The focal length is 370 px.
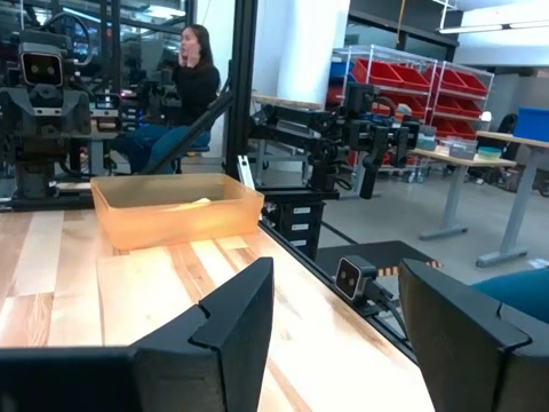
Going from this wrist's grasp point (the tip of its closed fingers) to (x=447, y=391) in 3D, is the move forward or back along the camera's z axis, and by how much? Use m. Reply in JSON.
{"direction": "back", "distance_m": 0.033}

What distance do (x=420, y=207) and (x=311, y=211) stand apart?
3733 millimetres

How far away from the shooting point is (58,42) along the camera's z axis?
0.566m

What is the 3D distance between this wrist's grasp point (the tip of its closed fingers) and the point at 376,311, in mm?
367

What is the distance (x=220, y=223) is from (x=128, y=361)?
596 mm

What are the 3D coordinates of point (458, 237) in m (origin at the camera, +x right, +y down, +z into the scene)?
(1.760, 0.302, 3.413)

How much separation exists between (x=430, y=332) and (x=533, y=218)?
17.371 ft

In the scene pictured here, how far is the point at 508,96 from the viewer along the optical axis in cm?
535.7

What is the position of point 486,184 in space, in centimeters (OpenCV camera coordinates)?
(339.9, -33.8, 567.1)

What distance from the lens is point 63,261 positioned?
0.509m

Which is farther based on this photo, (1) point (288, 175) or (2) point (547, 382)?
(1) point (288, 175)

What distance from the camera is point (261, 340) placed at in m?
0.088

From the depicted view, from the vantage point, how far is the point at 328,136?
89.2 cm

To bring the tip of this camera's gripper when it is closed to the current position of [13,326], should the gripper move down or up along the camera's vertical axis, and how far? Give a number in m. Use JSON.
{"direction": "down", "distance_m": 0.097}

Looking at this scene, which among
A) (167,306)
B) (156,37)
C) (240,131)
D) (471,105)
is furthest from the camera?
(471,105)

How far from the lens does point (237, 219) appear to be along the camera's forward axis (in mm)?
644

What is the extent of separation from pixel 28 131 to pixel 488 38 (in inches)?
252.89

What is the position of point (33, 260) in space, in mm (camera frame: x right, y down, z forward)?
(-314, 71, 505)

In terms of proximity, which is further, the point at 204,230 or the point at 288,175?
the point at 288,175

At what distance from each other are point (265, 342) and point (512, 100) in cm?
654.7

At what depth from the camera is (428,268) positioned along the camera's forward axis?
0.093 metres

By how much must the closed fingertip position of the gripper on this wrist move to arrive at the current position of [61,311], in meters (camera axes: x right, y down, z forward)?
(-0.243, 0.092, 0.297)

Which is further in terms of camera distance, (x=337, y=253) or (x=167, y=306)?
(x=337, y=253)

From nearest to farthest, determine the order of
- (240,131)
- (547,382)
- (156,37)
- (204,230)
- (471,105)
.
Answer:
(547,382) < (204,230) < (240,131) < (156,37) < (471,105)

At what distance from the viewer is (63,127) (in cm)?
50.5

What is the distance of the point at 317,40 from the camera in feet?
13.851
